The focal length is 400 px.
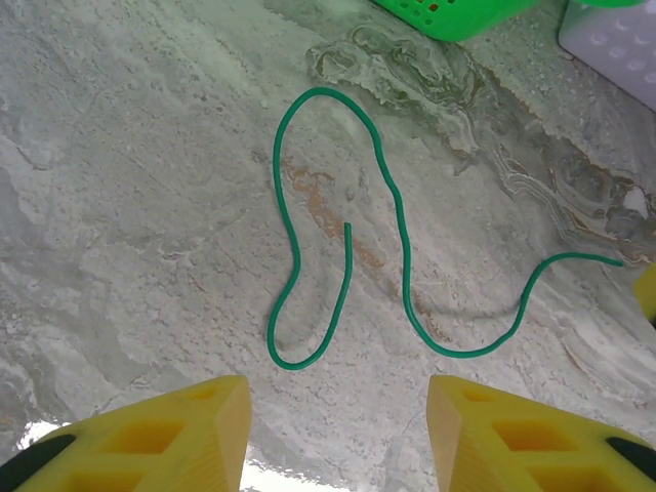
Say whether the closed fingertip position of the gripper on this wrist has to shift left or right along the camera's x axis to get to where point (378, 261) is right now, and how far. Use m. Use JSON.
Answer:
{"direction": "right", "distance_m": 0.021}

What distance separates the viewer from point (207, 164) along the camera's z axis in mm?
181

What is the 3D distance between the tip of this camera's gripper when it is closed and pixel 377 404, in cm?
11.3

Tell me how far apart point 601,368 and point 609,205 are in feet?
0.329

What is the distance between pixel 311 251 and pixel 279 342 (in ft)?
0.146

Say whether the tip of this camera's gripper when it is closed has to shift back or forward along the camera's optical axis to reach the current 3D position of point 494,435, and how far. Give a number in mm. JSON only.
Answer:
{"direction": "back", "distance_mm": 28}

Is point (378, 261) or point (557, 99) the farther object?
point (557, 99)

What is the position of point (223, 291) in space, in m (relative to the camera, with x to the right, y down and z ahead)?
(-0.048, 0.020, 0.179)

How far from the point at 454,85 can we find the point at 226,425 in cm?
21.1

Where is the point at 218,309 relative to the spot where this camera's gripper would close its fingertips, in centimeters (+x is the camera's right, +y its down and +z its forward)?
(-5.2, -0.7, 8.5)

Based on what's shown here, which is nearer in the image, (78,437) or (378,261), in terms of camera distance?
(78,437)

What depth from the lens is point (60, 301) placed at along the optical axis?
0.525 feet

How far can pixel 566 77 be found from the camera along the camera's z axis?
24.8 centimetres

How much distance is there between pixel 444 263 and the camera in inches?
8.35

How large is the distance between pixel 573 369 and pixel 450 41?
198mm

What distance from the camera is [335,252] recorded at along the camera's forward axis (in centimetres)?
19.5

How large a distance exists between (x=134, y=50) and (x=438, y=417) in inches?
7.41

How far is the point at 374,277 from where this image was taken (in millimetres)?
200

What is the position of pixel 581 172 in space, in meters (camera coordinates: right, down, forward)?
(0.153, -0.045, 0.245)

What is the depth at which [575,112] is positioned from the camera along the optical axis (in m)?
0.248

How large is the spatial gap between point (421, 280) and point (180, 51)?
159mm

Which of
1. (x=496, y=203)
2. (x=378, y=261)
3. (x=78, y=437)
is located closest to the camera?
(x=78, y=437)

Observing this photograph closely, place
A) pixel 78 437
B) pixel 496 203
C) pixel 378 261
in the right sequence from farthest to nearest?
pixel 496 203 → pixel 378 261 → pixel 78 437

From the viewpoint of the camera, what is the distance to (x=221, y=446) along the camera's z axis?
7.4 centimetres

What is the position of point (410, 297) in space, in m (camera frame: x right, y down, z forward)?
(0.039, 0.026, 0.205)

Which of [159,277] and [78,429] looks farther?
[159,277]

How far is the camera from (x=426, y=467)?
20.0cm
